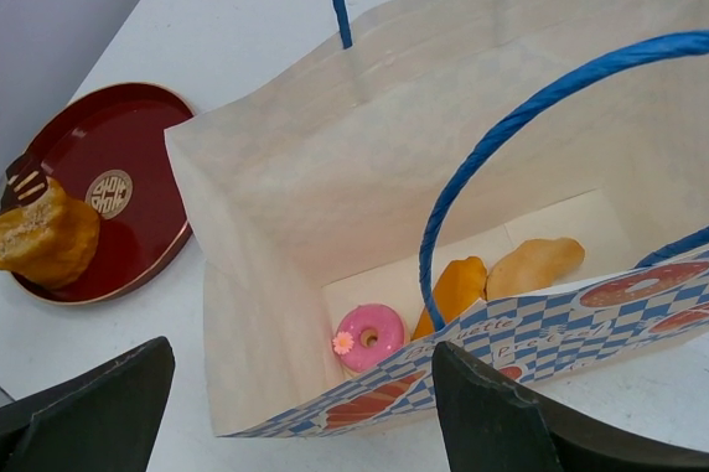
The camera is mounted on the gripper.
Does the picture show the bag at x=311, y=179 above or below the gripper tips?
above

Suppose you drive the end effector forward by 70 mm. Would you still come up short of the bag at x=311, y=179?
yes

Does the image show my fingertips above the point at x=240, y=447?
yes

